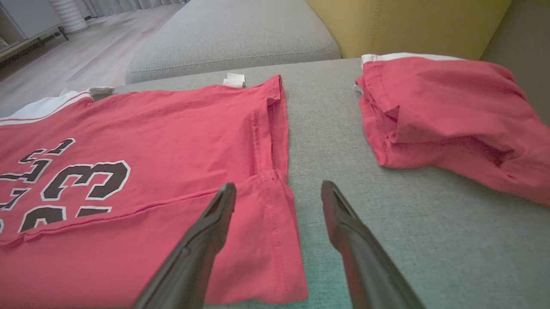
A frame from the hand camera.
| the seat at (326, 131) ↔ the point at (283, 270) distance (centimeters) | 14.1 |
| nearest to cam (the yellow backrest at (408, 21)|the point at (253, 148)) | point at (253, 148) |
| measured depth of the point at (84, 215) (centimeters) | 16.3 |
